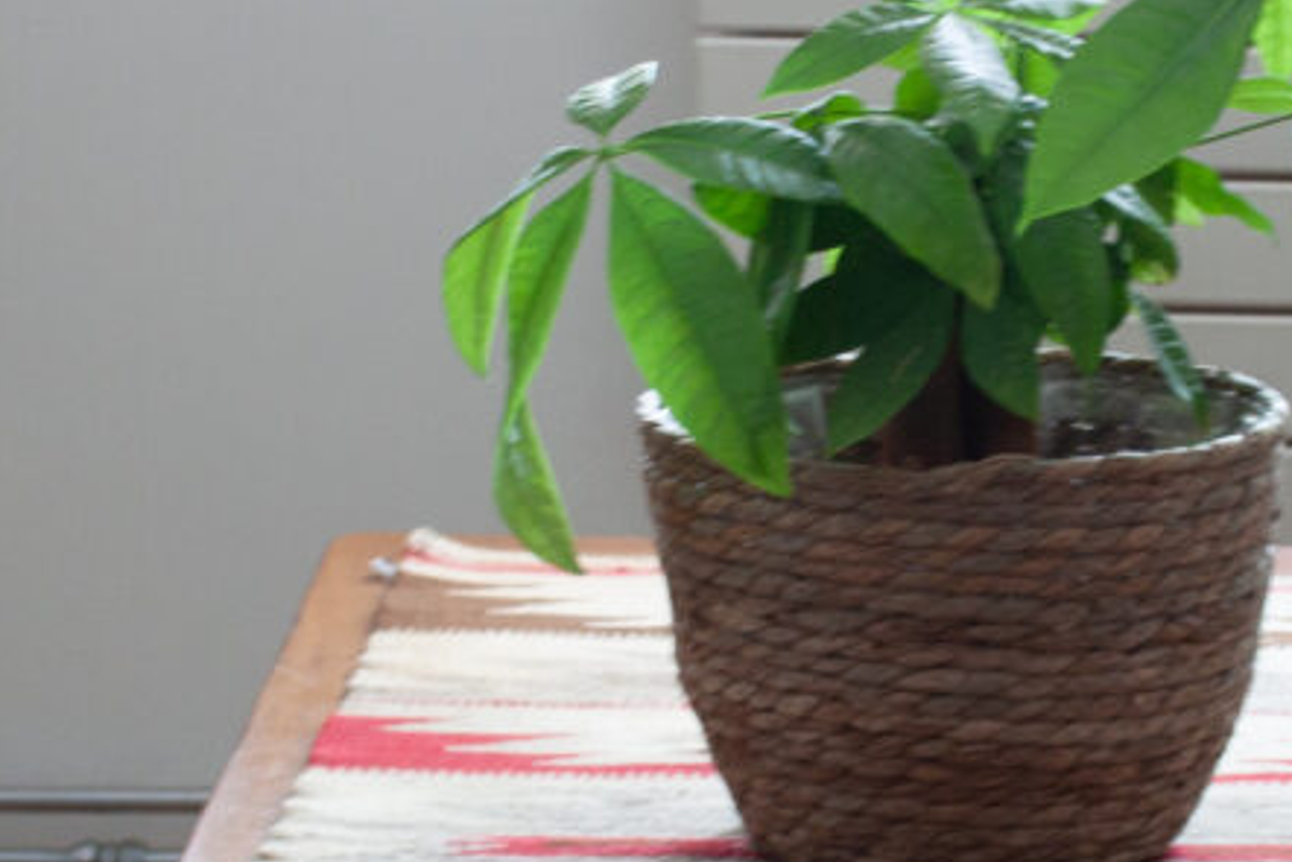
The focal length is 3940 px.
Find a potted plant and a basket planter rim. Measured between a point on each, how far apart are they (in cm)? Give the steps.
Potted plant: pixel (910, 328), depth ~ 134.4 cm
Basket planter rim: pixel (1007, 466), depth ~ 133.1 cm
Gap across the image ~ 5.7 cm
Depth gap = 134.4 - 133.1 = 1.3 cm
Total distance = sqrt(gap across the image**2 + depth gap**2) = sqrt(5.7**2 + 1.3**2) = 5.8 cm
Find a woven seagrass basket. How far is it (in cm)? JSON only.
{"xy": [974, 632], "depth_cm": 134.6}
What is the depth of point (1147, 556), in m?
1.352
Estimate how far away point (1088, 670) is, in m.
1.355
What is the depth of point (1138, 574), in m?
1.351
